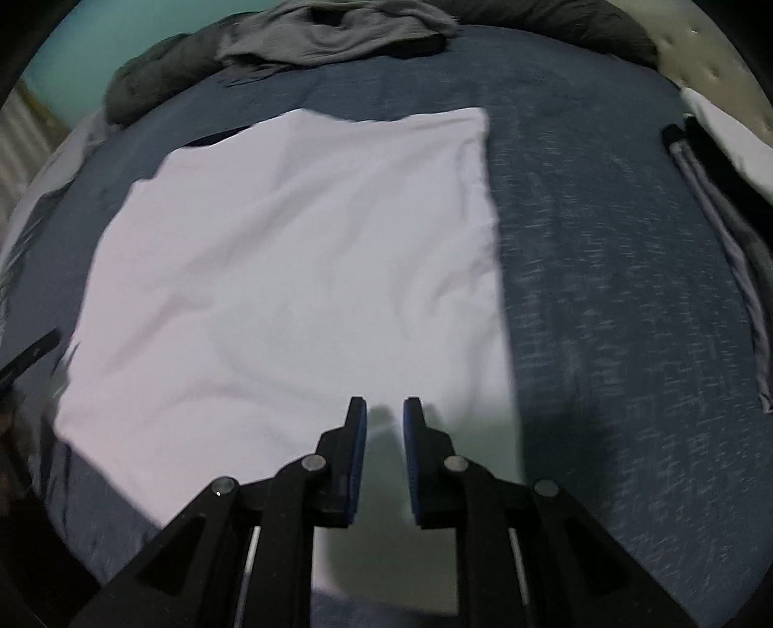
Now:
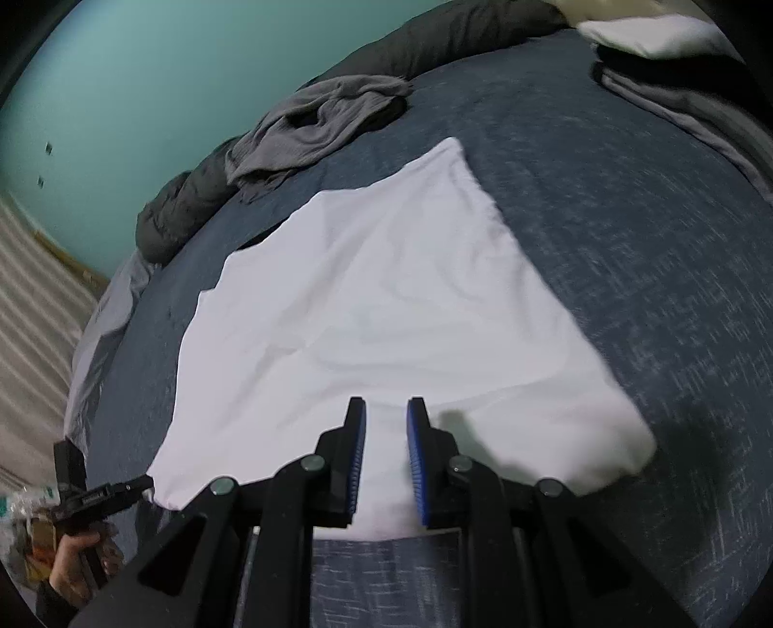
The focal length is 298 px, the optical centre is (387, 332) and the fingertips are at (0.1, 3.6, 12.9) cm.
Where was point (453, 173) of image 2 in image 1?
[462, 156]
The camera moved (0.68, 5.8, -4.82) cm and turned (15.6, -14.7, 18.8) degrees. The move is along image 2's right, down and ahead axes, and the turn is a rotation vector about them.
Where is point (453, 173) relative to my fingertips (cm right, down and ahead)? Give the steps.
Same point in image 1: (462, 156)
Lens distortion: large, but it has little effect on this depth
Corrected for the turn = (462, 156) rotated by (-15.6, 14.7, -18.8) degrees = (487, 218)
Disparity in y = 218 - 173 = 45 px
Pixels from centre = 218 - 332 = -114 px
Depth = (focal length * move down - pixels from centre * move ahead) / disparity = (298 * 5.8 - (-114) * (-4.82)) / 45 = (1728.4 - 549.48) / 45 = 1178.92 / 45 = 26.2 cm
Right of the camera ≈ 6.7 cm
Down from the camera ≈ -16.0 cm
From the fingertips = (right, down, depth) - fingertips = (6.7, -16.0, 26.2) - (0.1, 3.6, 12.9) = (6.6, -19.6, 13.3) cm
Between the fingers? no
